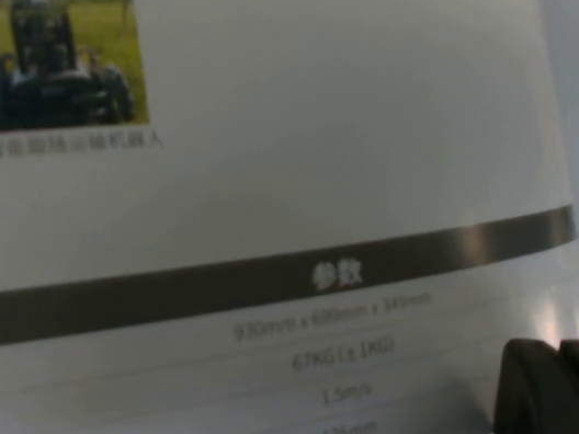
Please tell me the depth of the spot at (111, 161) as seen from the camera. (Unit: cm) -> It's roughly 12.0cm from the lens.
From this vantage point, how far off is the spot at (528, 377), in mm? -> The camera is 97mm from the spot at (528, 377).
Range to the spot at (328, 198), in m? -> 0.131m or so.
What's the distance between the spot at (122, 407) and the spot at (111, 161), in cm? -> Looks like 4.4cm.
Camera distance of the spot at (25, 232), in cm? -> Somewhere near 11.5cm.
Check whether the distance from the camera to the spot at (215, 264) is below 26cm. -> yes
